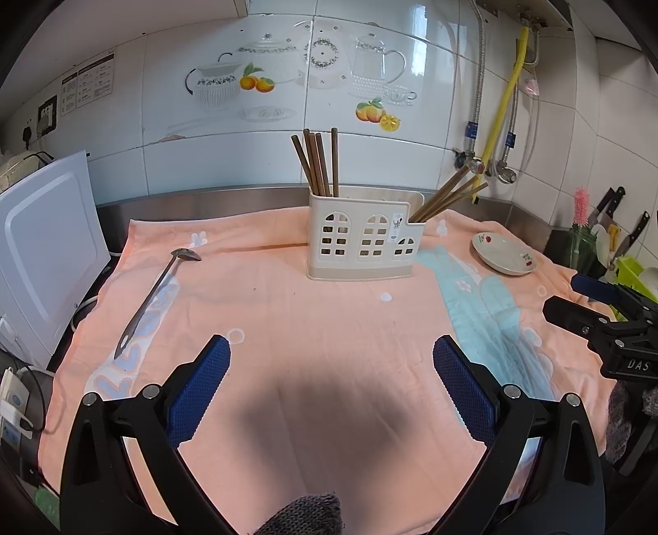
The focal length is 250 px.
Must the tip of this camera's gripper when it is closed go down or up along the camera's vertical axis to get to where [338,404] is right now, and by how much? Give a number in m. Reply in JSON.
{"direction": "down", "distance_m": 0.111}

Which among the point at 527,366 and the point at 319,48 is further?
the point at 319,48

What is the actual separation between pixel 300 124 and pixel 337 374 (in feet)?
1.389

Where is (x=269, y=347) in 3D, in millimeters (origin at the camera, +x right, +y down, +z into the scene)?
(-77, 100, 294)

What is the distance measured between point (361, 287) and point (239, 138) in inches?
13.85

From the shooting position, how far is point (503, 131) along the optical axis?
0.474 m

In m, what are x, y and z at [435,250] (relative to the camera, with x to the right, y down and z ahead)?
(0.240, -0.036, 0.550)

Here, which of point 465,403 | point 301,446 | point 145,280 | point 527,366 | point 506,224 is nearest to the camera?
point 465,403

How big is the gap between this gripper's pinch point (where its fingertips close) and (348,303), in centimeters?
24.9

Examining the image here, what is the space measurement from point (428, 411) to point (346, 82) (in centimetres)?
54.1

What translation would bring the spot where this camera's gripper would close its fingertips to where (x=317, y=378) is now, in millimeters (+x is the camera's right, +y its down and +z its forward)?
(-15, 92, 133)

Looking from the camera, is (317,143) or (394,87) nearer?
(317,143)

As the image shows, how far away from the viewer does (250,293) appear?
0.371m

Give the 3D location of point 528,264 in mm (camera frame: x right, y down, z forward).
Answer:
(490, -5, 490)

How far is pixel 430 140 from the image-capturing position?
492 mm

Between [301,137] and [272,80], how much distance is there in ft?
0.426

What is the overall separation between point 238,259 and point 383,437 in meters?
0.368

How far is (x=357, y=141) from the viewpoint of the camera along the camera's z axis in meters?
0.466

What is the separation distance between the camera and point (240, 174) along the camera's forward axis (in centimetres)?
45.1

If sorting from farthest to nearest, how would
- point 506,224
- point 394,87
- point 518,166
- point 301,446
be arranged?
point 506,224, point 518,166, point 394,87, point 301,446

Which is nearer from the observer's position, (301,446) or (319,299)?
(301,446)

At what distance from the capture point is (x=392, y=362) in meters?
0.290

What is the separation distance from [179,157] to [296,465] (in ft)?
1.706

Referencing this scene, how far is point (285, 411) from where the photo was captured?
0.737ft

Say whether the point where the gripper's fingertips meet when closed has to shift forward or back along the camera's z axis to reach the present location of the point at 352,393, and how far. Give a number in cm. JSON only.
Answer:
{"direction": "forward", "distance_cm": 12.0}

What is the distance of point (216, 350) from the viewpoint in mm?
95

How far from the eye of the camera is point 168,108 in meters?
0.331
